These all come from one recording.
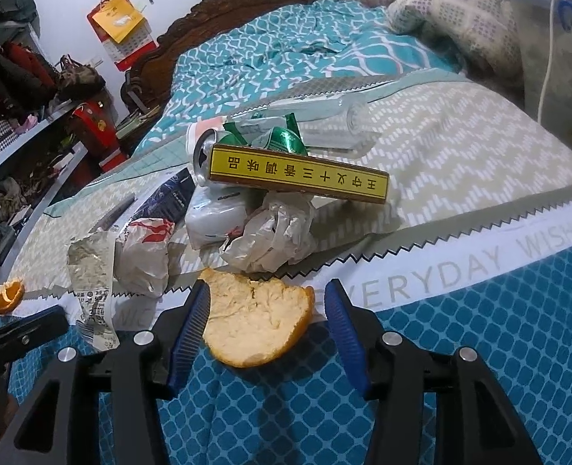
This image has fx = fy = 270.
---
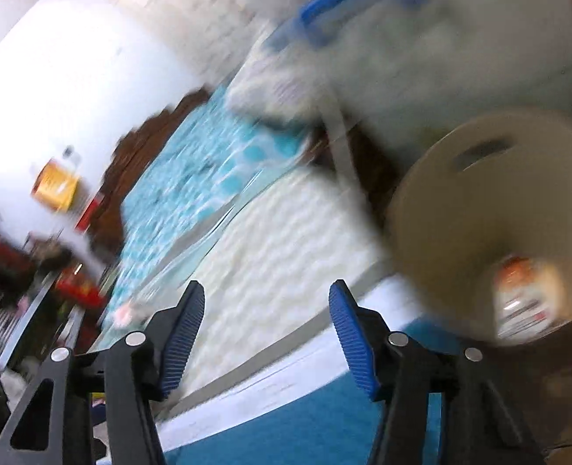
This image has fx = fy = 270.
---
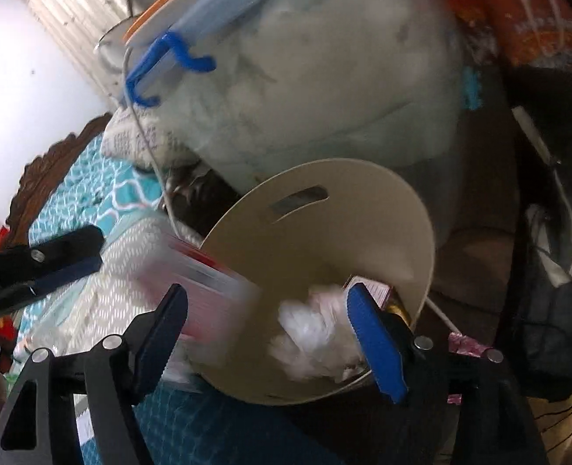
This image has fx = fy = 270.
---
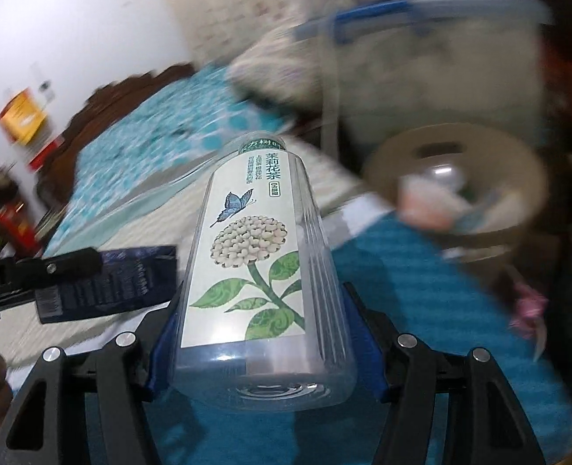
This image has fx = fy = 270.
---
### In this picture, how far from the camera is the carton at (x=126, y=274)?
approximately 6.8 inches

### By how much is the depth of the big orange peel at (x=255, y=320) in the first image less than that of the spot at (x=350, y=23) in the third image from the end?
2.5 inches

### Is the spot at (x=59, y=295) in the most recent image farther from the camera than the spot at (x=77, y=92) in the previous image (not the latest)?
no

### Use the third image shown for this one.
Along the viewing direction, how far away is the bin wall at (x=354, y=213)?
approximately 10.7 inches

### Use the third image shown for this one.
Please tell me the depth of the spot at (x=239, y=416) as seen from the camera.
approximately 5.8 inches

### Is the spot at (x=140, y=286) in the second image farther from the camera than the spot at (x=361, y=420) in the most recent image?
yes

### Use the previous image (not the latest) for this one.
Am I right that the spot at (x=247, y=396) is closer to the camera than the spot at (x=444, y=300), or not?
yes

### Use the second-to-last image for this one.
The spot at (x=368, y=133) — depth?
approximately 8.7 inches

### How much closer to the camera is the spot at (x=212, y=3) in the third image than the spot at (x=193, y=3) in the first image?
51.7 inches

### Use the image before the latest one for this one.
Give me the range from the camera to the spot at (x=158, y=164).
approximately 18.7 inches

